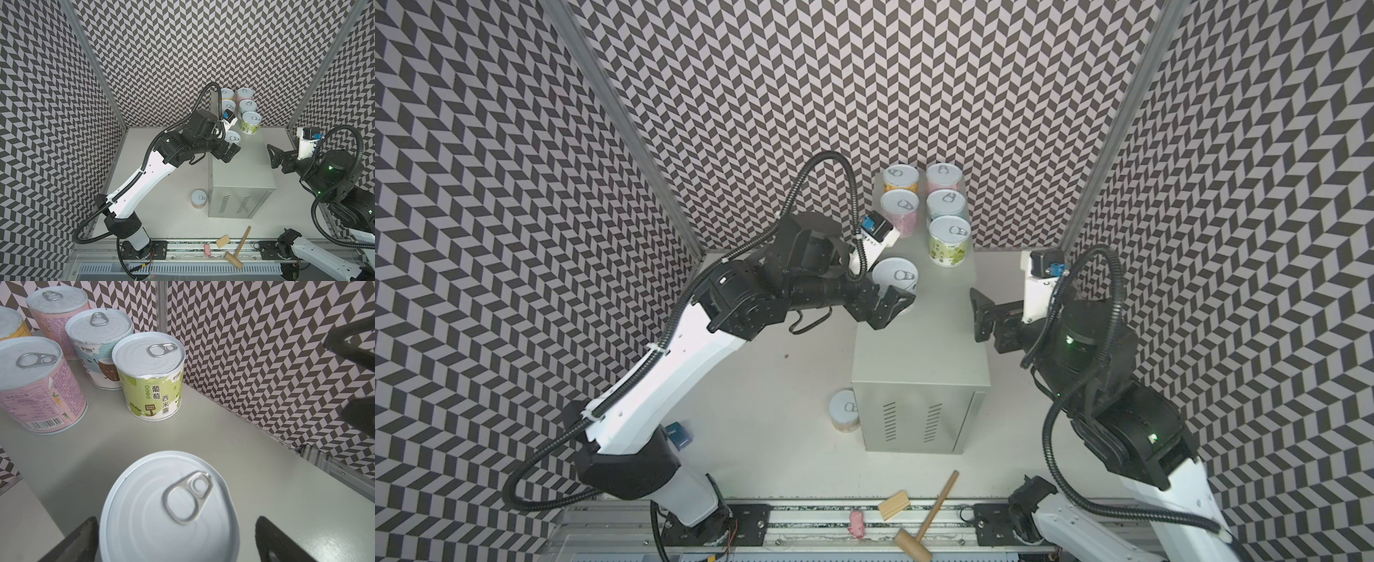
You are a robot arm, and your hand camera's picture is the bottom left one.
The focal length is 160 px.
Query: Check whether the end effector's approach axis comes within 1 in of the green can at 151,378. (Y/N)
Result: N.
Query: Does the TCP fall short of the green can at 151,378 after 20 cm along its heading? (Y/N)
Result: N.
